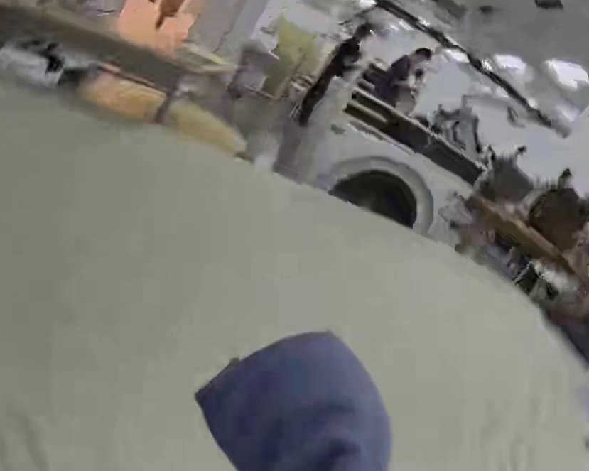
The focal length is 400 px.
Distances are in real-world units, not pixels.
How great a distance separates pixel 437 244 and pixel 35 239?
37.17 inches

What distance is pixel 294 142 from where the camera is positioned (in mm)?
1374

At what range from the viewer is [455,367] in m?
0.513

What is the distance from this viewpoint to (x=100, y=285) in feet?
1.277

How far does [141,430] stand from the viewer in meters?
0.263

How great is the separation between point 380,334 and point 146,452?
34.8 centimetres

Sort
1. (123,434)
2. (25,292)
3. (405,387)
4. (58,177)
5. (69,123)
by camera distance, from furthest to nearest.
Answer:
(69,123), (58,177), (405,387), (25,292), (123,434)

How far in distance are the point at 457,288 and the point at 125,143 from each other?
2.495ft

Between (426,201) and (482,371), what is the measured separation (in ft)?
3.282

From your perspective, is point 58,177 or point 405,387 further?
point 58,177

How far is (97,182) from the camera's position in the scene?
594mm

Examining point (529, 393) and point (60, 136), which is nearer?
point (529, 393)

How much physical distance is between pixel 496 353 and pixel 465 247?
0.638 m

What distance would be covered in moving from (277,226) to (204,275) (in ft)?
0.824

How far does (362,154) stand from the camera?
4.473ft

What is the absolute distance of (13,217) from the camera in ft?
1.403

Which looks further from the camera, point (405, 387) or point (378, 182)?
point (378, 182)

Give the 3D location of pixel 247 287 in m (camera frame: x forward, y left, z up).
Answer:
(0.493, 0.058, -0.063)

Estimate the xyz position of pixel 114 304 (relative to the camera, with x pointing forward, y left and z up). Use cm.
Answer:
(37.2, 17.8, -6.1)

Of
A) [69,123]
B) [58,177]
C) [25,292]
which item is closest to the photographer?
[25,292]

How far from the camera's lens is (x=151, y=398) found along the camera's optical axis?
29.2 cm

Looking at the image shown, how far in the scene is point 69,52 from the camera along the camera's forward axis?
90.7 cm

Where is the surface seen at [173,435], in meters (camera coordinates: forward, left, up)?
(0.270, 0.095, -0.146)
